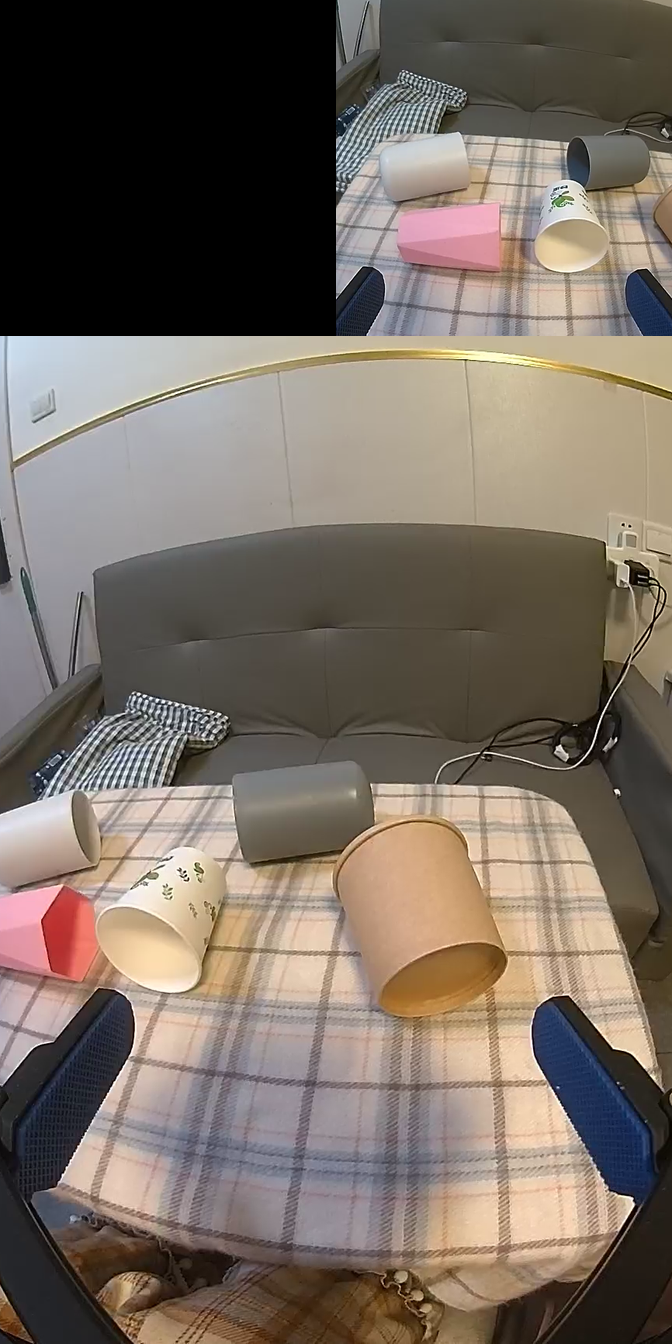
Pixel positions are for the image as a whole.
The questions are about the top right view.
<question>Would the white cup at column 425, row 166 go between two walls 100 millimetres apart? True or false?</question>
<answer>true</answer>
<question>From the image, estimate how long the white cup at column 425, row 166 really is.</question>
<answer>roughly 103 millimetres</answer>
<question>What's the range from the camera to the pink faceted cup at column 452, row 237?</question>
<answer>roughly 253 millimetres</answer>
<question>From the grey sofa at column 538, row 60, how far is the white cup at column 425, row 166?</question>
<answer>roughly 741 millimetres</answer>
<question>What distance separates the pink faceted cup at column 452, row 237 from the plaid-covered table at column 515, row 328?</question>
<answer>roughly 99 millimetres</answer>
